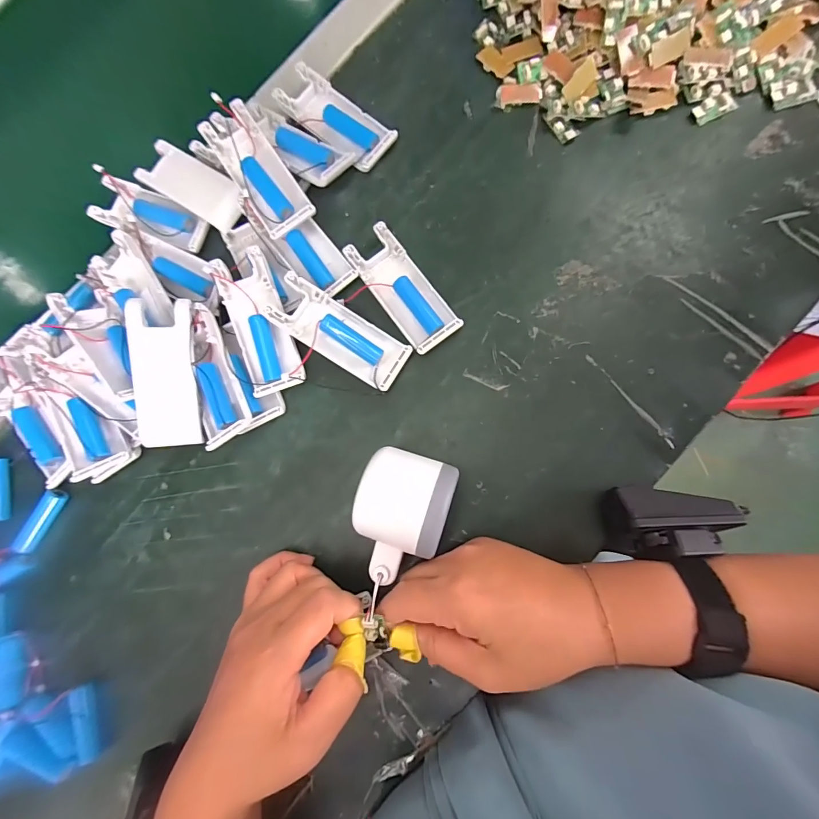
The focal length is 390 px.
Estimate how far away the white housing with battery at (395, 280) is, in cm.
29.4
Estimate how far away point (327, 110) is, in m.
0.31
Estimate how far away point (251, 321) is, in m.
0.28
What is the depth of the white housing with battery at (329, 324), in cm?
28.6
